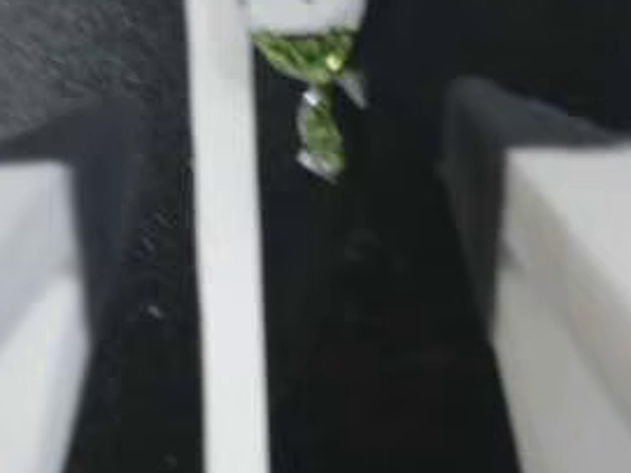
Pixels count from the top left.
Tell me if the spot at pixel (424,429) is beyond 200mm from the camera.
yes
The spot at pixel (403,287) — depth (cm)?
About 23.5cm from the camera.
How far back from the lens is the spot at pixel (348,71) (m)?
About 0.233m.
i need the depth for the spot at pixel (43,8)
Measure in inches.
It's roughly 9.1in from the lens.
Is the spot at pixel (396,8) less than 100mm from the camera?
no
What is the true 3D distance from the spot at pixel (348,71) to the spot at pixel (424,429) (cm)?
I'd say 5.8cm.
